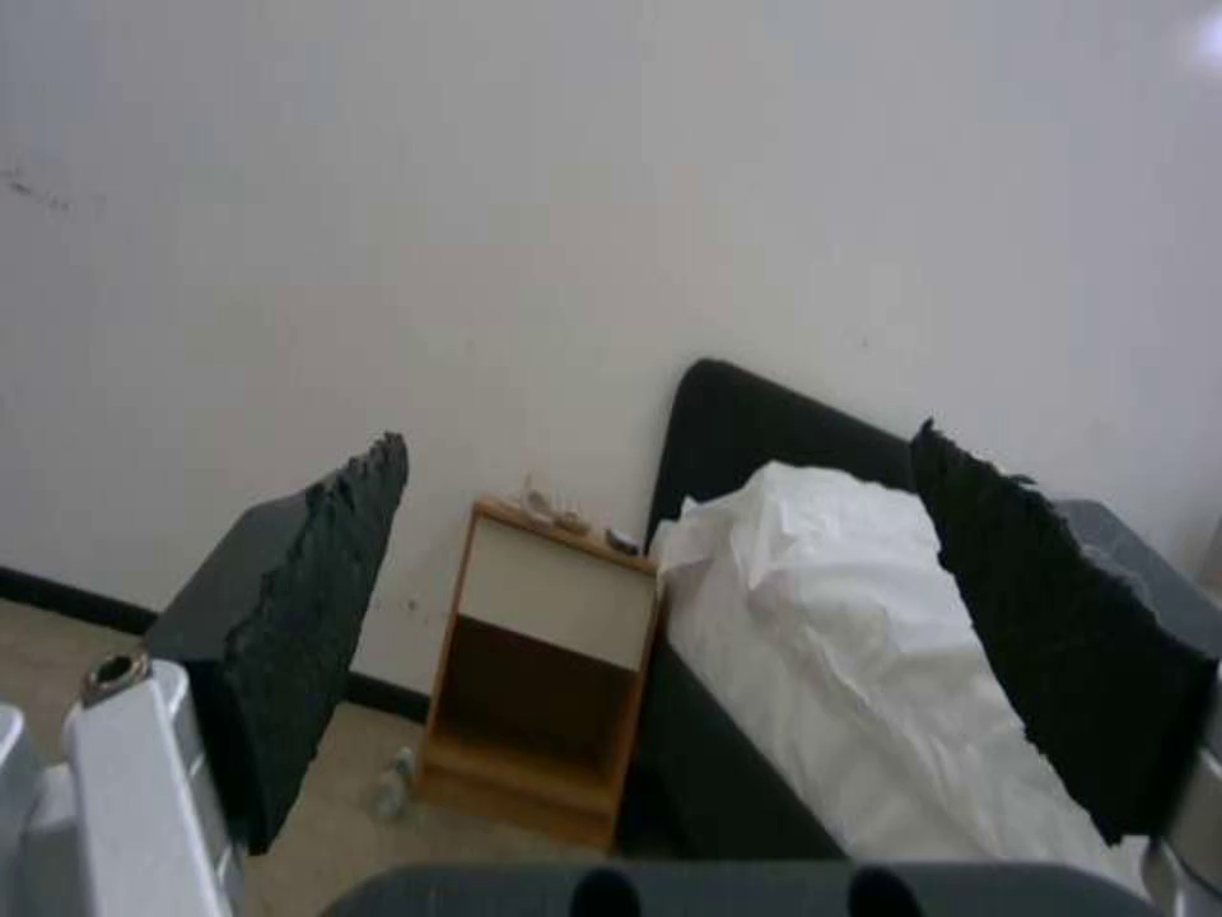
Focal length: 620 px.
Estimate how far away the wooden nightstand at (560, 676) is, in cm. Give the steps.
Real size ≈ 39.3 cm
Edge pixels: (442, 651), (640, 694)
Apparent size = √((640 - 442)² + (694 - 651)²) = 203 px
Depth = focal length · real size / apparent size = 620 · 39.3 / 203 = 120.0 cm
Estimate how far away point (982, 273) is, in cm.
169.2
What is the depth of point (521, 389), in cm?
148.4
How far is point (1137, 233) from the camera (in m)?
1.769
